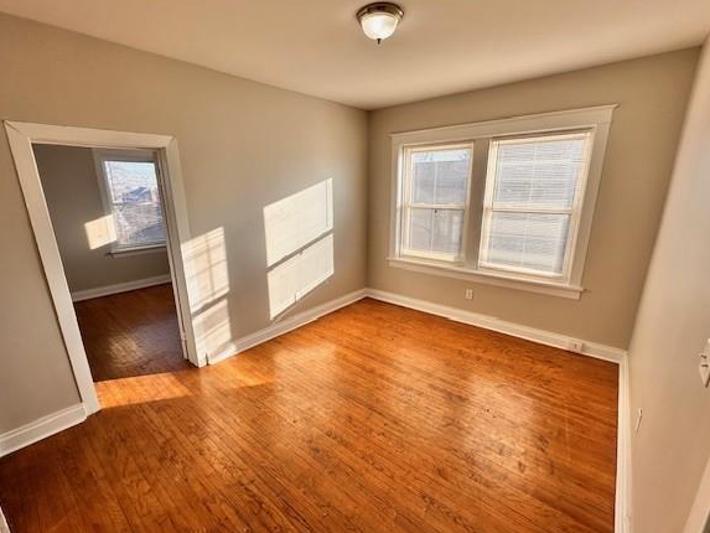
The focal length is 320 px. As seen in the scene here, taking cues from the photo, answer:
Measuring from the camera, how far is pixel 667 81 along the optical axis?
243cm

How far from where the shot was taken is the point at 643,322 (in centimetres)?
237

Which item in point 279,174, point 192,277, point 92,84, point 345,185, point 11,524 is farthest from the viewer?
point 345,185

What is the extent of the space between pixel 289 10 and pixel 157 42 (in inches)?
39.7

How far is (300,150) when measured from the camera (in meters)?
3.35

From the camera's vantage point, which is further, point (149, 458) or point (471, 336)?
point (471, 336)

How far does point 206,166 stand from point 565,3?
257 cm

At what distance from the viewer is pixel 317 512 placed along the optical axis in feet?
5.17

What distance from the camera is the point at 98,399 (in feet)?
7.71

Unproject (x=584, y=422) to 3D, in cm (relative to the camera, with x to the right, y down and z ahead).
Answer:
(156, 106, 223)

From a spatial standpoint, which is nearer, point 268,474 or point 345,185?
point 268,474

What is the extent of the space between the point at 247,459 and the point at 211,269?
62.3 inches

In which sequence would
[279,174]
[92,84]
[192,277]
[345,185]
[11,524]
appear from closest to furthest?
1. [11,524]
2. [92,84]
3. [192,277]
4. [279,174]
5. [345,185]

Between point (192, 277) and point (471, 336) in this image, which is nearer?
point (192, 277)

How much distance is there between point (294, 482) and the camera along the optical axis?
1733 mm

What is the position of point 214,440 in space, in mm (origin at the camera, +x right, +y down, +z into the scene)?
(-906, 1123, 2022)

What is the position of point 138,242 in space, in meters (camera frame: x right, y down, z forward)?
(-3.59, -0.40, 5.16)

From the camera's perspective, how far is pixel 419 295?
164 inches

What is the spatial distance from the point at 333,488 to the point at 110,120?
267cm

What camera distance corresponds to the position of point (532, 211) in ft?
10.4

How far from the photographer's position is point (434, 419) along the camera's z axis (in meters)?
2.23

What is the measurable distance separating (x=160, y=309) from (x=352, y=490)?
377cm

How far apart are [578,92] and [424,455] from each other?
3096mm
